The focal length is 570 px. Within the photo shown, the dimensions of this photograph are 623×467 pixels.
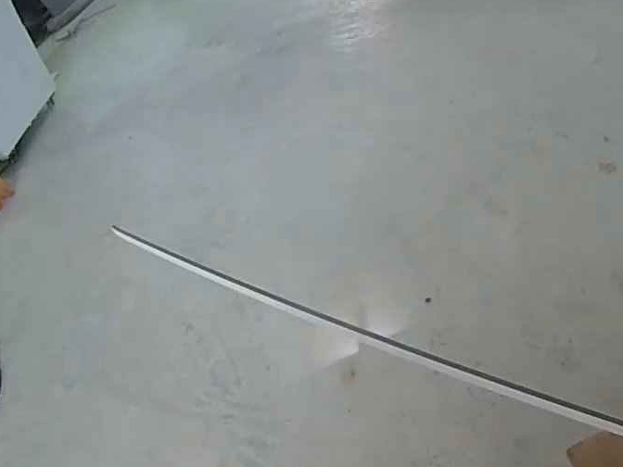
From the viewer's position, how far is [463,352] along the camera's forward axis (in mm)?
1193

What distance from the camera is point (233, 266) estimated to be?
5.206ft

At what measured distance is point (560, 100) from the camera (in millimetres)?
1682

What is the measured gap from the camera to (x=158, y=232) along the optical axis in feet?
6.17

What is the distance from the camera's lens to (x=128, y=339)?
1653mm

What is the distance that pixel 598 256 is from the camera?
1.26 meters
